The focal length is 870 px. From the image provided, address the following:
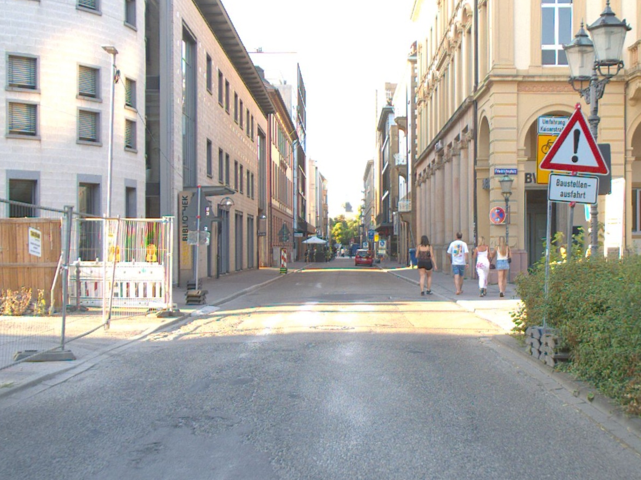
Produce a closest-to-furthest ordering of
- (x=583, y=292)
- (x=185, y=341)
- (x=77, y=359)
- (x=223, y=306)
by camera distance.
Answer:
(x=583, y=292), (x=77, y=359), (x=185, y=341), (x=223, y=306)

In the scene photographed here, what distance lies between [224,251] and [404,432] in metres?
37.2

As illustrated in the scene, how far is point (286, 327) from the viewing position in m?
15.3

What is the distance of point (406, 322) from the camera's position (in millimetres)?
16511

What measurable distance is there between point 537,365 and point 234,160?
126ft

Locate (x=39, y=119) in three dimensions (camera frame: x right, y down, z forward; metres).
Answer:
(-7.65, -3.13, 24.34)

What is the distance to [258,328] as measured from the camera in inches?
612

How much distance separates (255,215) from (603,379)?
5135 cm

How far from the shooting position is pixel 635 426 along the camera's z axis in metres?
7.15

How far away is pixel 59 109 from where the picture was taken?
80.9 ft

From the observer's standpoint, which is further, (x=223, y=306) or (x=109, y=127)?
(x=109, y=127)

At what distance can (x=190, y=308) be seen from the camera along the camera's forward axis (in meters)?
20.6

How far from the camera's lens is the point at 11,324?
1656 centimetres

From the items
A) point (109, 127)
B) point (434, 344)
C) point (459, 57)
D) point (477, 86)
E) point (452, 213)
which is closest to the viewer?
point (434, 344)

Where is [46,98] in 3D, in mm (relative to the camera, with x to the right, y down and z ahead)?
(-7496, -3694, 24431)

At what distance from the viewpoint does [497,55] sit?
103 ft

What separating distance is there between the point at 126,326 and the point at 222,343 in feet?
12.9

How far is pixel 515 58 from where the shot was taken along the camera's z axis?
103ft

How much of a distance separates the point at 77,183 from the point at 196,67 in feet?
41.5

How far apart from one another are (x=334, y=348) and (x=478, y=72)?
2472 cm

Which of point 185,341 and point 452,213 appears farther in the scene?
point 452,213

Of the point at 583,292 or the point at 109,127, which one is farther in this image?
the point at 109,127

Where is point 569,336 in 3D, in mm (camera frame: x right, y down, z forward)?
(2842, 1054, 9851)
